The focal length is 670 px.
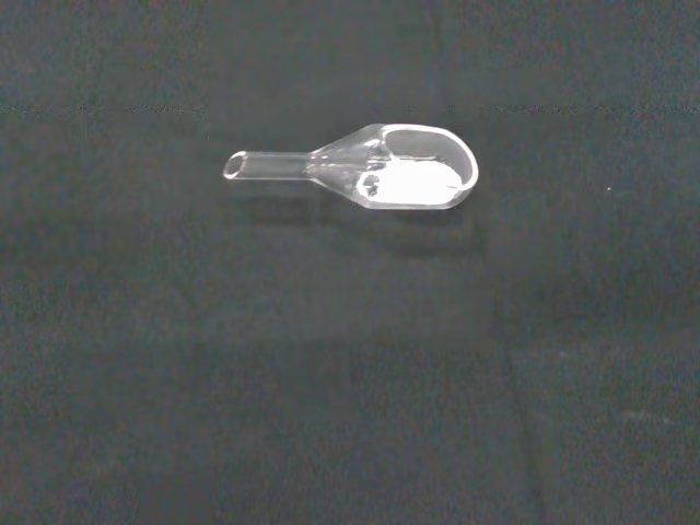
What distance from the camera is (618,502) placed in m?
0.238

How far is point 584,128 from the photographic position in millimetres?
329

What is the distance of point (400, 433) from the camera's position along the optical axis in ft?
0.792

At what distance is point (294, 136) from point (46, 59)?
121 mm

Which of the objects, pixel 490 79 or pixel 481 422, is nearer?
pixel 481 422

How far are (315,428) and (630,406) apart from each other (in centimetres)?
12.1

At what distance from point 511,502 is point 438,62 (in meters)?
0.214

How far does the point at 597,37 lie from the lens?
36.4cm

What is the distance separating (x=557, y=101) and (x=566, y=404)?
0.522 feet

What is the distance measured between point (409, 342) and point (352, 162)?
3.20 inches

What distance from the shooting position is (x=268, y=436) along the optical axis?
0.772 feet

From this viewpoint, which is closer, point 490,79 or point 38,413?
point 38,413

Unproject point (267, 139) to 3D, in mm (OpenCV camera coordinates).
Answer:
(-39, -57, 304)

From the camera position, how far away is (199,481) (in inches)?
8.87

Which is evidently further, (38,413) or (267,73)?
(267,73)

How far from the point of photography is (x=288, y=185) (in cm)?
29.2

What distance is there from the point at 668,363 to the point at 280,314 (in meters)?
0.155

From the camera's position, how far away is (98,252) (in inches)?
10.43

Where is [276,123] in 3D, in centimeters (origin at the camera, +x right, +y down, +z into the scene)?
(-3.6, -6.5, 30.9)

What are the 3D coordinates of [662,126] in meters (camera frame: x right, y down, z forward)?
(0.154, -0.068, 0.336)

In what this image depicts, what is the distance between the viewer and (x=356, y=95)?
1.060 feet
